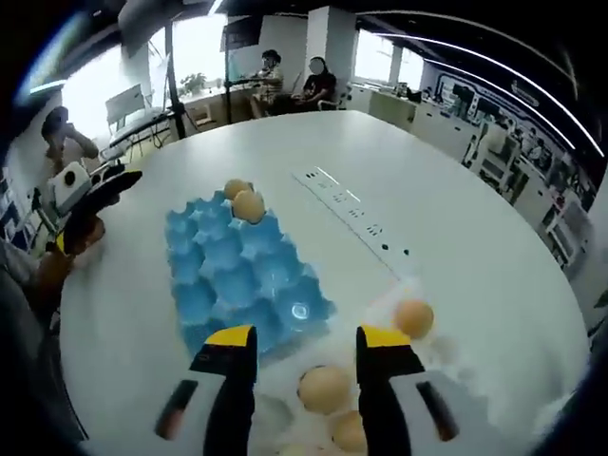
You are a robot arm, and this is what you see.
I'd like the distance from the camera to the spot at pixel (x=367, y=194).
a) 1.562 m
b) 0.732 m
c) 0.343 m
c) 0.343 m
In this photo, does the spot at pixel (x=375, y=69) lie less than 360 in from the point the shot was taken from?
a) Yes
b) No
a) Yes
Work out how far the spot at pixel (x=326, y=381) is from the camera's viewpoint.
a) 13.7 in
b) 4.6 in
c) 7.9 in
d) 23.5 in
b) 4.6 in
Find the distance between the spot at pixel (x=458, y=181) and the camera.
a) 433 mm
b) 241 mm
a) 433 mm
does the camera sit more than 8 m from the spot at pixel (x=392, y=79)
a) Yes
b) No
b) No
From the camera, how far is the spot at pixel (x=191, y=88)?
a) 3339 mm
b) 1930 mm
b) 1930 mm
